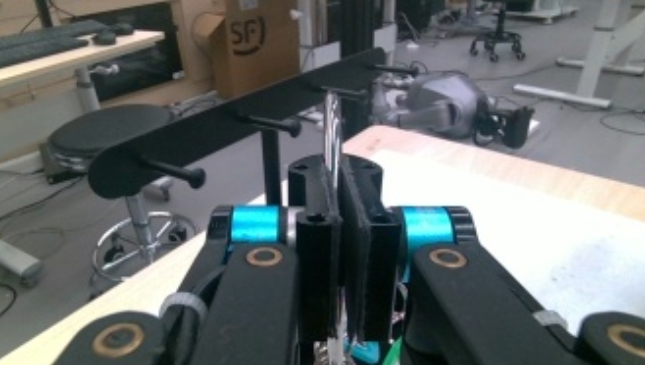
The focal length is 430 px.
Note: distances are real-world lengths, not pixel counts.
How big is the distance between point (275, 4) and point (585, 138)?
5.780 ft

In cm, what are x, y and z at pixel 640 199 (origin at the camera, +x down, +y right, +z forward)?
(1.9, 36.1, 50.7)

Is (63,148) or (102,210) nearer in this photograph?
(63,148)

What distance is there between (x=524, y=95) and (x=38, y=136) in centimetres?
250.1

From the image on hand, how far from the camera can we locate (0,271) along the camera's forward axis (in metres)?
1.334

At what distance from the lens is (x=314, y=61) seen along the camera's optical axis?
2.201 metres

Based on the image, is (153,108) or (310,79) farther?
(153,108)

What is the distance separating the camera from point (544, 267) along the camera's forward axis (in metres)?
0.397

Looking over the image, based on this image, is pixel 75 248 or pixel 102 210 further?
pixel 102 210

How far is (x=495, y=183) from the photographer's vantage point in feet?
1.729

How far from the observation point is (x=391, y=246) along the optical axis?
0.272 ft

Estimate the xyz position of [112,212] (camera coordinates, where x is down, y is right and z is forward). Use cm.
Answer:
(12.0, -83.2, 162.8)

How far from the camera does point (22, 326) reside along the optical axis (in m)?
1.140

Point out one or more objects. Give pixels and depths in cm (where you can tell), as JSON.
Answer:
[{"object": "peg rack", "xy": [242, 118], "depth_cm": 23.8}, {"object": "whisk", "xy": [332, 138]}]

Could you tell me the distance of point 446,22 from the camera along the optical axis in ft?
12.618

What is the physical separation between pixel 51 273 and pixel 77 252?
0.116 metres

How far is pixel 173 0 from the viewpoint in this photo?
2434 millimetres

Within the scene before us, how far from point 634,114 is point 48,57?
2.634 m
